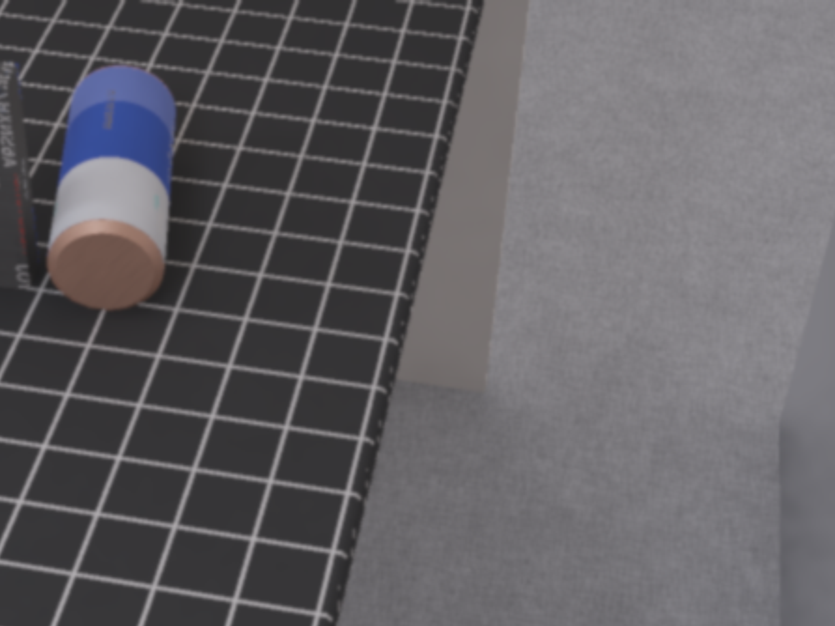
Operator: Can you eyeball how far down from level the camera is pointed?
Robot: approx. 41°
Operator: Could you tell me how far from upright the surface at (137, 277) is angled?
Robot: approx. 0°
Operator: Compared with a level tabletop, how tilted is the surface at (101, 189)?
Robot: approx. 4°
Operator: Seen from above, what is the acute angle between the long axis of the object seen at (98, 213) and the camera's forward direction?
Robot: approx. 6°
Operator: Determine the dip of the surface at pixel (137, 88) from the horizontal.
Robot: approx. 21°
